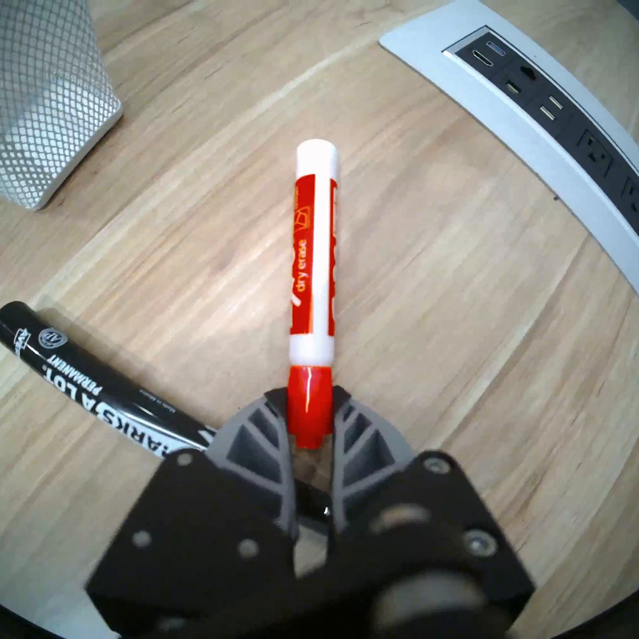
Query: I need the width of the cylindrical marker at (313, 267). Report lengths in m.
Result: It measures about 0.016 meters.
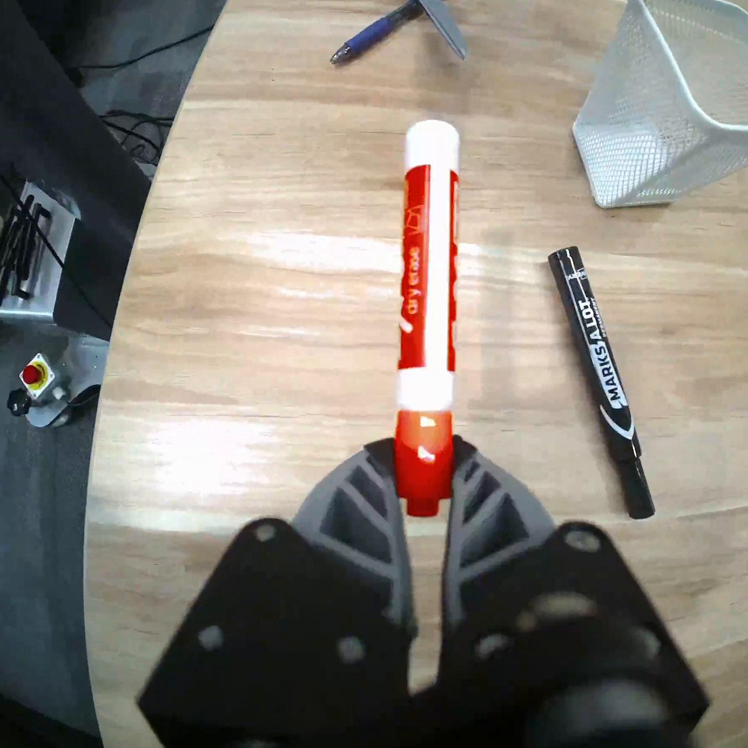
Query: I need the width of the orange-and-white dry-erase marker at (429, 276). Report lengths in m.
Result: It measures about 0.015 meters.
